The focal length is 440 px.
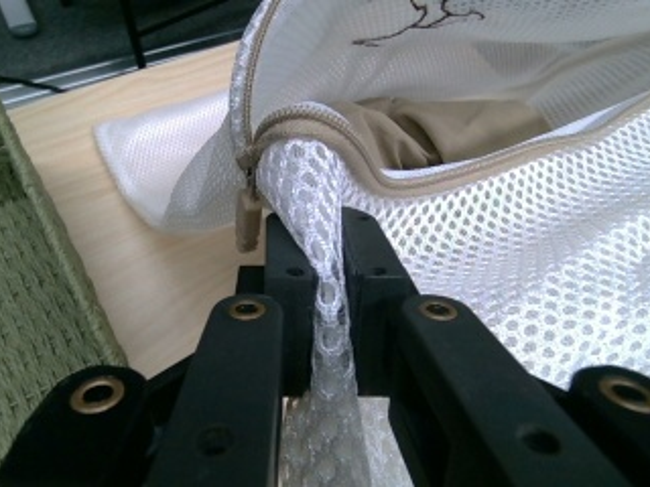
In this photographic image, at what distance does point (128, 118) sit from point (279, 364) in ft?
1.312

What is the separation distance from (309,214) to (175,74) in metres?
0.399

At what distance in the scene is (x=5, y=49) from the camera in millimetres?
1106

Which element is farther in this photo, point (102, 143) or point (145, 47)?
point (145, 47)

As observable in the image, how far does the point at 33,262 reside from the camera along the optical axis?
1.055 ft

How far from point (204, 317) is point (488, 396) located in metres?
0.310

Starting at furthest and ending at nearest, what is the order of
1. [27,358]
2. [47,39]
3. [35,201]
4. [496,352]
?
[47,39] > [27,358] > [35,201] > [496,352]

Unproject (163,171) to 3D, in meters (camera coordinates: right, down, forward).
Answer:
(-0.144, -0.064, 0.383)

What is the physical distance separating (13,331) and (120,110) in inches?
8.52

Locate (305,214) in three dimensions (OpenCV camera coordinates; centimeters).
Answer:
(-0.4, -0.7, 9.8)

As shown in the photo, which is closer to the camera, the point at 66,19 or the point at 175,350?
the point at 175,350

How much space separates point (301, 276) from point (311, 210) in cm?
1.9

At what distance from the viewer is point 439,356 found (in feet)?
0.210

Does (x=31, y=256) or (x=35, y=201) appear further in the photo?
(x=31, y=256)

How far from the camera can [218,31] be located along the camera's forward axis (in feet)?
4.302

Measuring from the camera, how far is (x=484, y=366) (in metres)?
0.063

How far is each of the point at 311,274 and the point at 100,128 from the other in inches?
14.81

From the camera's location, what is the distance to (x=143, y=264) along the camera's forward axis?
34.7 cm

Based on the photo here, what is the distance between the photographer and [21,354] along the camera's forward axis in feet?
0.970

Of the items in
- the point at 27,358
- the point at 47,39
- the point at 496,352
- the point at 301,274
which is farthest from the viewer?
the point at 47,39

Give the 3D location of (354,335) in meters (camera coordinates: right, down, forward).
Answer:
(0.006, 0.018, 0.087)

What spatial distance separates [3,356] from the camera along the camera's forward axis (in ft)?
0.958

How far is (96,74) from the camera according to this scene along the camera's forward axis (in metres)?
1.141
